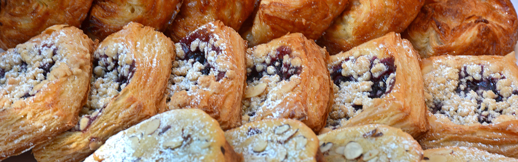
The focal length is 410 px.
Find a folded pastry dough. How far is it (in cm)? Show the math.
Pixel: (378, 86)
Opposite edges: (329, 73), (422, 95)
Size in pixels = √((422 - 329)² + (95 - 73)²) = 96 px
Physical size ≈ 8.8 cm
Depth = focal length · physical size / size in pixels = 410 · 8.8 / 96 = 37.6 cm
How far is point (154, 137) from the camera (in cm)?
29.5
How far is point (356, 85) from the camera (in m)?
0.382
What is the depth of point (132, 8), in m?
0.407
